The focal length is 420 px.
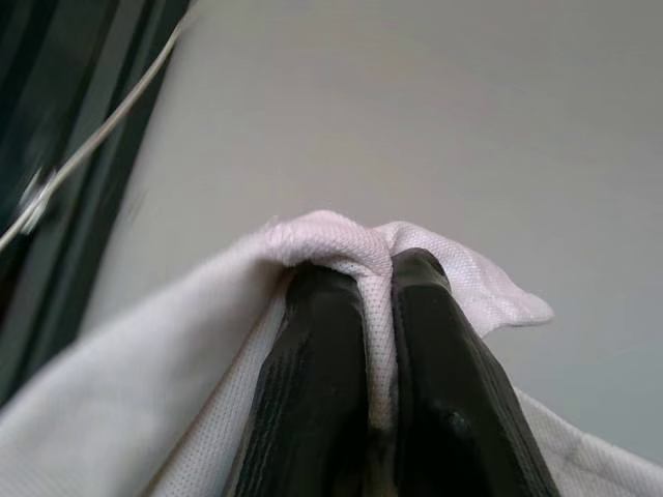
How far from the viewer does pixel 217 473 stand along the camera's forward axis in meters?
0.066

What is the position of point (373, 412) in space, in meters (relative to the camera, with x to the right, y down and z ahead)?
(0.007, 0.026, 0.064)

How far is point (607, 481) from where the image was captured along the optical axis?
79 millimetres

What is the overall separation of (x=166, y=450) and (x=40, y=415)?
20 millimetres

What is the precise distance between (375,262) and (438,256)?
32mm

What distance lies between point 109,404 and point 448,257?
0.078m

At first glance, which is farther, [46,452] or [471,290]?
[471,290]

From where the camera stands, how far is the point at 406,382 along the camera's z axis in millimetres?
60

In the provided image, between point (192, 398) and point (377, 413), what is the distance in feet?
0.105

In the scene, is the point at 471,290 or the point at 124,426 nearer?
the point at 124,426

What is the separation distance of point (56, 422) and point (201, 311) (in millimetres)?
28

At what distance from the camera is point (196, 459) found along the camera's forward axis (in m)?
0.067

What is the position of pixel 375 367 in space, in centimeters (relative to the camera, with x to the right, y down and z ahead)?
(0.7, 1.9, 6.5)

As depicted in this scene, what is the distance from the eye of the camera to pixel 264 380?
0.058 meters

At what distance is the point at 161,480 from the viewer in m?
0.067

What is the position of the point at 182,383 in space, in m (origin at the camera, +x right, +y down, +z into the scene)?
(-0.025, 0.024, 0.072)

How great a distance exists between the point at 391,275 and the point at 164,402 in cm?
4.5

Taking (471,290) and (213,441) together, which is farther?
(471,290)

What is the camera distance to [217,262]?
75 mm

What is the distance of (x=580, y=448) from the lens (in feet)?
0.269

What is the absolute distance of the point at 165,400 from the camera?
0.072m
